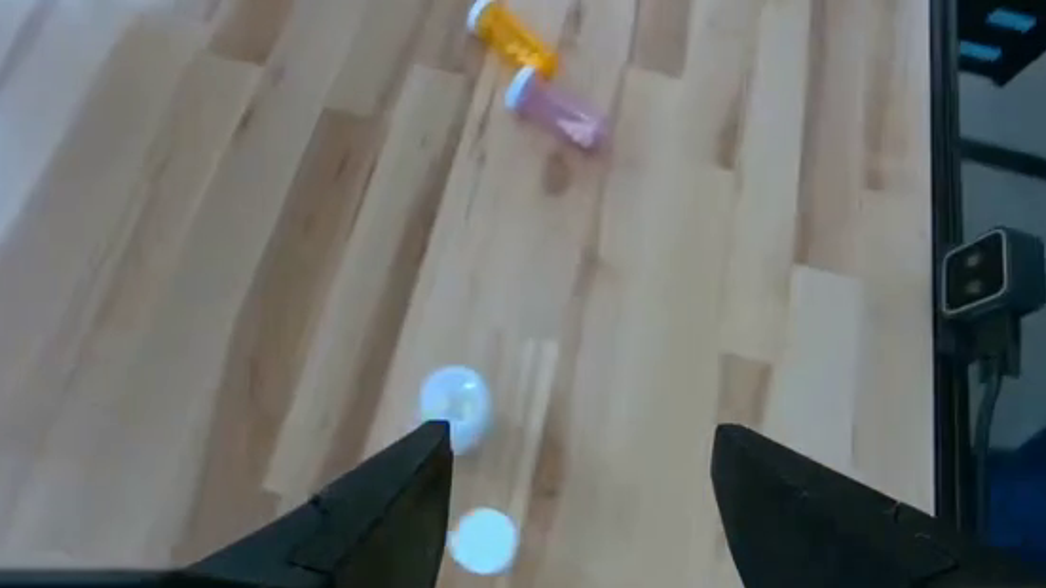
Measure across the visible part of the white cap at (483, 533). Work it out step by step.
True span ≈ 2.5 cm
Edges: (483, 509), (483, 573)
Span in the image = 573 - 509 = 64 px
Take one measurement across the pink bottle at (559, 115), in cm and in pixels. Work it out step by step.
True span ≈ 6.7 cm
Edges: (511, 81), (600, 143)
Span in the image = sqrt((600 - 511)^2 + (143 - 81)^2) = 108 px
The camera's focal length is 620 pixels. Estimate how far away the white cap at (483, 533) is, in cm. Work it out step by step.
Depth = focal length * true span / span in the image = 620 * 2.5 / 64 = 24.2 cm
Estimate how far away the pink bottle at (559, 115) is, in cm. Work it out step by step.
Depth = focal length * true span / span in the image = 620 * 6.7 / 108 = 38.5 cm
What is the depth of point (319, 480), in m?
0.31
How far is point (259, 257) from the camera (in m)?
0.34
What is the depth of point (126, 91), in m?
0.36
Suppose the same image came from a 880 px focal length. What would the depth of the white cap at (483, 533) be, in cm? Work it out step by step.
Depth = focal length * true span / span in the image = 880 * 2.5 / 64 = 34.4 cm
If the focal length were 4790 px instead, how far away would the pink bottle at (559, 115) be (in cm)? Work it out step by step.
Depth = focal length * true span / span in the image = 4790 * 6.7 / 108 = 297.2 cm
